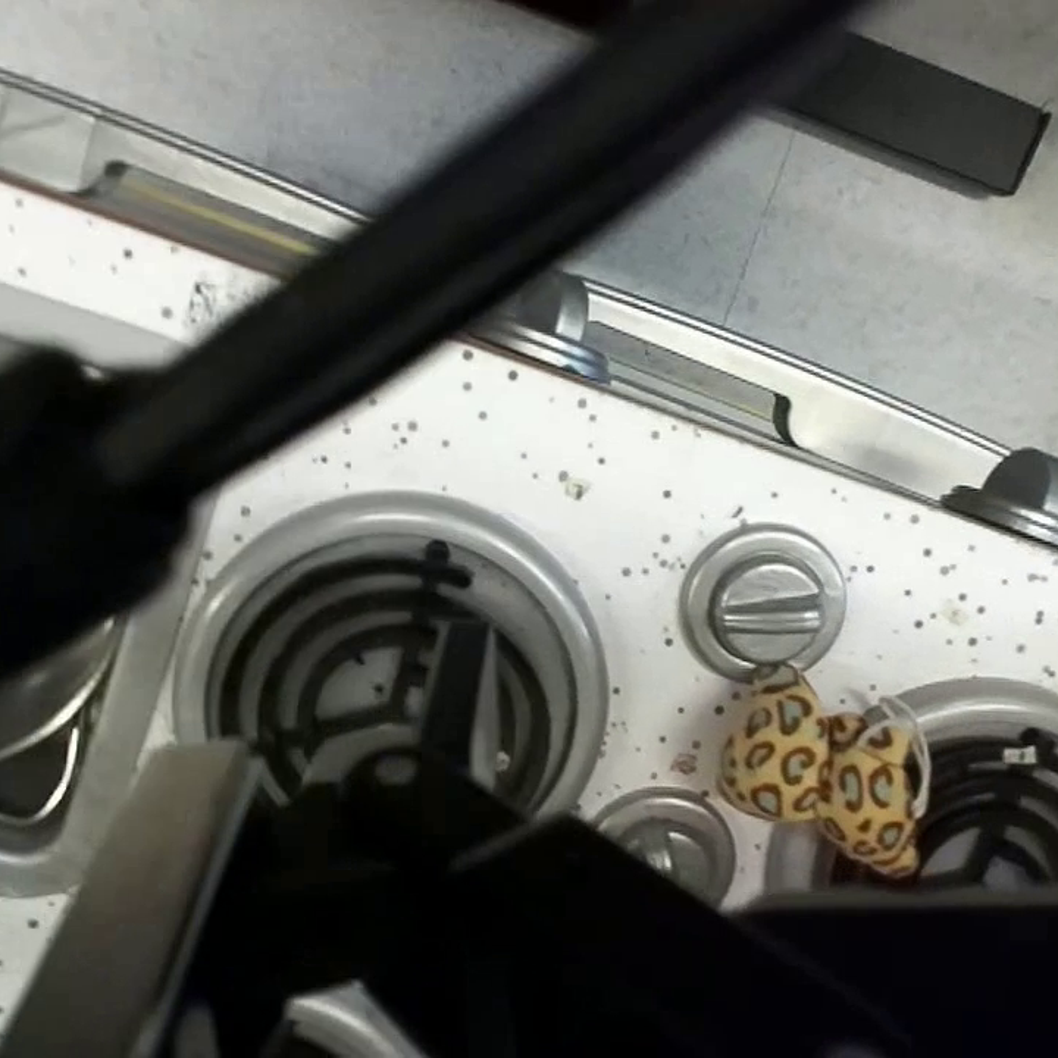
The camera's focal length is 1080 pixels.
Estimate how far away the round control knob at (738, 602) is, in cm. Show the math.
Real size ≈ 5.4 cm
Edges: (682, 614), (842, 582)
Size in the image = sqrt((842 - 682)^2 + (614 - 582)^2) = 163 px
Depth = focal length * real size / size in the image = 1080 * 5.4 / 163 = 35.8 cm
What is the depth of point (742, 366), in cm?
48.3
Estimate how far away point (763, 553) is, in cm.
35.0
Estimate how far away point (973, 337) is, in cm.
96.2
